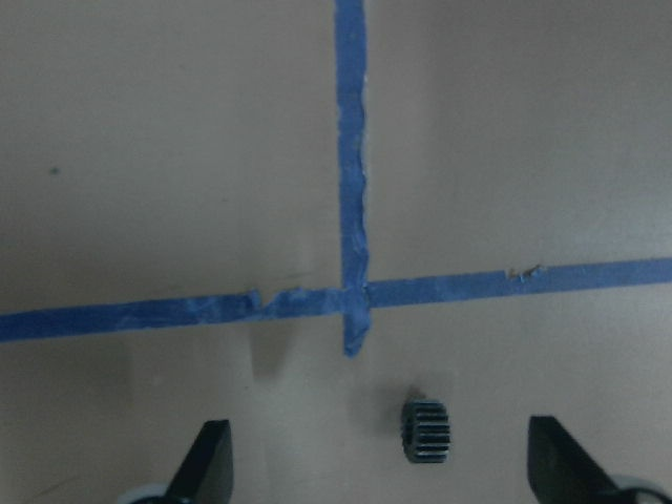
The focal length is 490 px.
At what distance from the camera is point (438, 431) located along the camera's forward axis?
0.168 m

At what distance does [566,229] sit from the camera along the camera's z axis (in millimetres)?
172

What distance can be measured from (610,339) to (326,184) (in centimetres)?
12.4

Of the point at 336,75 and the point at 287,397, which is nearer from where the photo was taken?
the point at 336,75

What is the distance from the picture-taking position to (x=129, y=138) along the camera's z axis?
0.146 meters

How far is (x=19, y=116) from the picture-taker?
0.141 meters

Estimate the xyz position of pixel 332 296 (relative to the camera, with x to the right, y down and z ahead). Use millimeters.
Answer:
(-3, 16, 166)

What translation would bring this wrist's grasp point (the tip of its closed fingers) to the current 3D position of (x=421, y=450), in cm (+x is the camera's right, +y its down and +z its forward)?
(1.6, 1.0, 0.6)

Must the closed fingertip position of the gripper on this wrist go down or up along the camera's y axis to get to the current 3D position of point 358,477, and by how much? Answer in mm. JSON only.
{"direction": "down", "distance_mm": 28}

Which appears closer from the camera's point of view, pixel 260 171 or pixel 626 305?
pixel 260 171

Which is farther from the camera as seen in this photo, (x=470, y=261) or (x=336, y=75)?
(x=470, y=261)

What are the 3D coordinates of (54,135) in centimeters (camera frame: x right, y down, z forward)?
(-8.5, -3.4, 14.4)

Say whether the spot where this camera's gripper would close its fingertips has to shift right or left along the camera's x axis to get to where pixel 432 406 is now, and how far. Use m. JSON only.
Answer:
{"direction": "right", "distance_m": 0.021}

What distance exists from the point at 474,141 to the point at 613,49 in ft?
0.179

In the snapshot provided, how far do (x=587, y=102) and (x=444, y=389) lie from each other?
11.2 centimetres

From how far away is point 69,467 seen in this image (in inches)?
6.66

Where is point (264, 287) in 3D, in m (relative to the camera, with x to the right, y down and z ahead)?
(-0.026, 0.012, 0.163)

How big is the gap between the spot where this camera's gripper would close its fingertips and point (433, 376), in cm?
3.1

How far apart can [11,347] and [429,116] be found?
0.508ft

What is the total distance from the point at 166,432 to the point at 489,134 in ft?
0.495

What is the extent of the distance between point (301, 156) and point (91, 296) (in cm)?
8.1

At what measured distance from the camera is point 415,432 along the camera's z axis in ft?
0.553

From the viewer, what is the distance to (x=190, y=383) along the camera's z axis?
0.549 ft

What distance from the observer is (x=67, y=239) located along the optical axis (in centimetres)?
15.1

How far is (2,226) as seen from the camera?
5.81 inches
